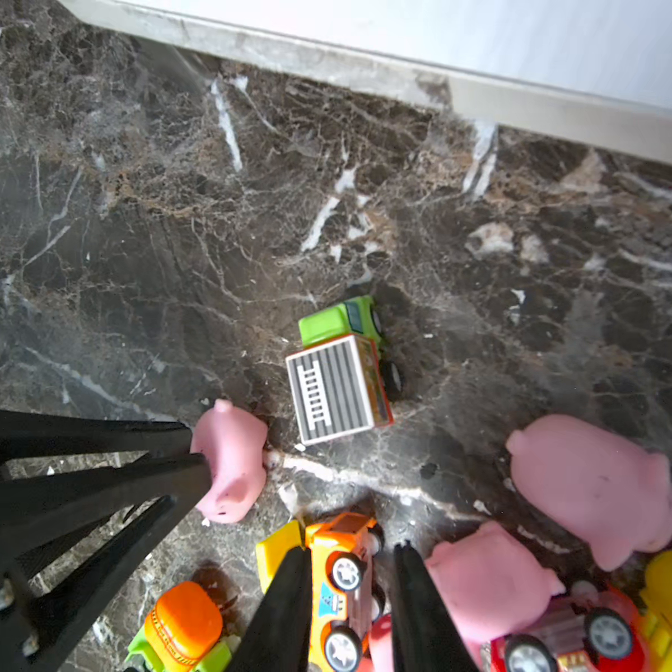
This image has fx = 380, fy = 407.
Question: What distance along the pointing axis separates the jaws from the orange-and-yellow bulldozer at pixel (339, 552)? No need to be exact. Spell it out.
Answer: twenty-four millimetres

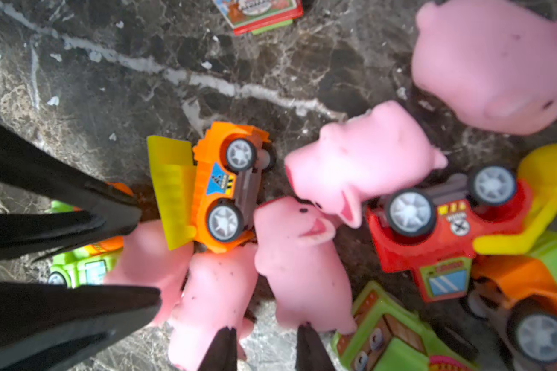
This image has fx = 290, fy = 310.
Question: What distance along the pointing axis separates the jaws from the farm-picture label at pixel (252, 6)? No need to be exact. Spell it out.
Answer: forty-eight millimetres

